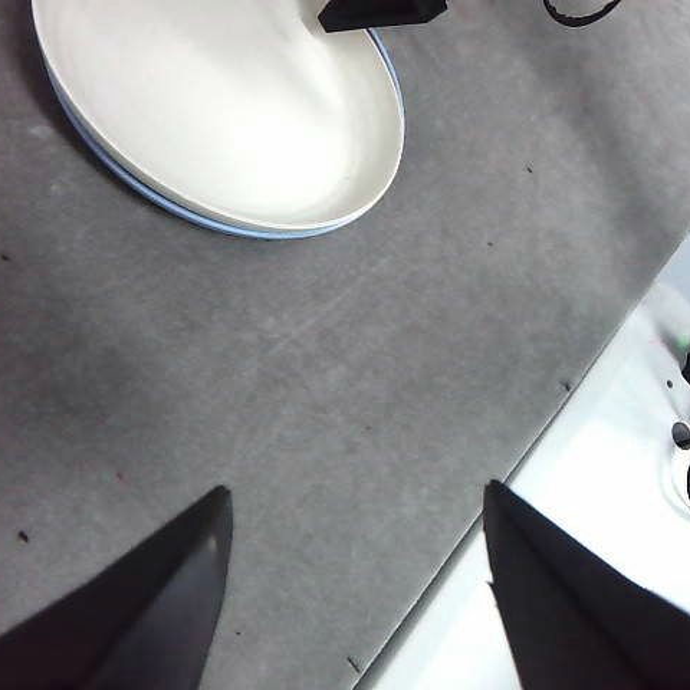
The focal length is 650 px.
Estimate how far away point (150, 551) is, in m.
0.095
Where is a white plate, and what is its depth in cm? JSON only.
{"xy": [258, 121], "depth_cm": 37.6}
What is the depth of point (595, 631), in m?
0.075
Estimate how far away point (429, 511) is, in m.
0.355
